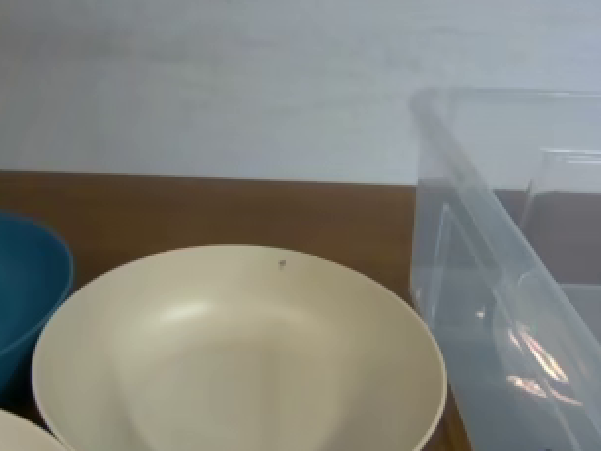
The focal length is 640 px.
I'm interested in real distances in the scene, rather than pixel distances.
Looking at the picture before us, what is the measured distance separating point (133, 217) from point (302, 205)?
0.497 ft

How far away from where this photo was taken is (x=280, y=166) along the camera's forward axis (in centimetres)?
62.4

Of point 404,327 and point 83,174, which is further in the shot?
point 83,174

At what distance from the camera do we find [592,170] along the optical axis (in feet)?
1.300

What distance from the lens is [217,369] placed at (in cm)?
36.6

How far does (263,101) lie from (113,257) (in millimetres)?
211

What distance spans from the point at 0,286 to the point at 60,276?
6.4cm

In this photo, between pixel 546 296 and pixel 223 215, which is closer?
pixel 546 296

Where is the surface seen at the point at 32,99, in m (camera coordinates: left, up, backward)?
(0.253, 0.119, -0.585)

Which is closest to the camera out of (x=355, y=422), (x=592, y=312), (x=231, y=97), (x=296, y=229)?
(x=355, y=422)

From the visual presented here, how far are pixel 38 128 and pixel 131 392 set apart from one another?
14.00 inches

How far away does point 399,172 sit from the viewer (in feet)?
2.074

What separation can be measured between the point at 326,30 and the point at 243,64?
77 mm

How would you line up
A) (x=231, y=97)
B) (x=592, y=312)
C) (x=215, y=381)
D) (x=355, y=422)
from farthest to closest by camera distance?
(x=231, y=97)
(x=592, y=312)
(x=215, y=381)
(x=355, y=422)

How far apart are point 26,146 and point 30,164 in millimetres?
18

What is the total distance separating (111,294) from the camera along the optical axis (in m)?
0.354

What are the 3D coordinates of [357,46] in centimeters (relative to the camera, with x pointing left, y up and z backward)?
(-4.8, 15.6, -57.8)

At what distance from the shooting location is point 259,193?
1.969 ft

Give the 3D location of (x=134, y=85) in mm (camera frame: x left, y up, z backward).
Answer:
(153, 129, -584)

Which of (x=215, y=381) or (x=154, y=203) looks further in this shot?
(x=154, y=203)

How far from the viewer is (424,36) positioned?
0.578 m

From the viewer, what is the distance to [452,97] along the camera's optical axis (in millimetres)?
361

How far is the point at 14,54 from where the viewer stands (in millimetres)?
566
